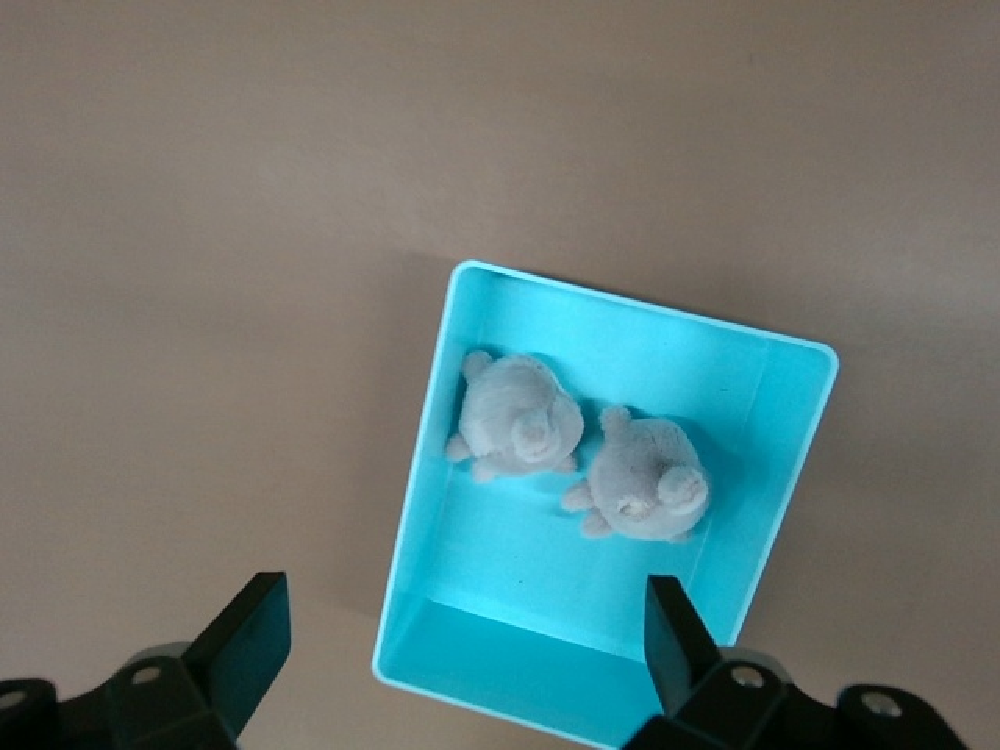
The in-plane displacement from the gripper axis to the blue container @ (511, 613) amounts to 16 mm right and 176 mm down.
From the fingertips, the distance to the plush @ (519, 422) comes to 248 mm.
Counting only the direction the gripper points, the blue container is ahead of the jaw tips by 359 mm.
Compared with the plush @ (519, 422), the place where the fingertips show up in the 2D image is lower.
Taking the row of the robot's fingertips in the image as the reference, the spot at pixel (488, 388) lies above it.
